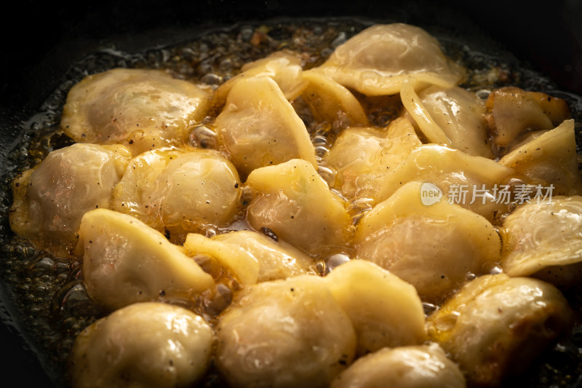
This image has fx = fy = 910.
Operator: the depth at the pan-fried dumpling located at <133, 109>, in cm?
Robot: 33.8cm, roughly.
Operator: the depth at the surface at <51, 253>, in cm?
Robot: 31.2cm, roughly.
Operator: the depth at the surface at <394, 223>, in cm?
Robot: 29.9cm, roughly.
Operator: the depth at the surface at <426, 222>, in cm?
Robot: 29.6cm, roughly.
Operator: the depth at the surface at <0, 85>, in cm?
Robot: 36.4cm, roughly.
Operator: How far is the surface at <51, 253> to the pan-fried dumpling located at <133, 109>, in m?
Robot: Looks like 0.063m.
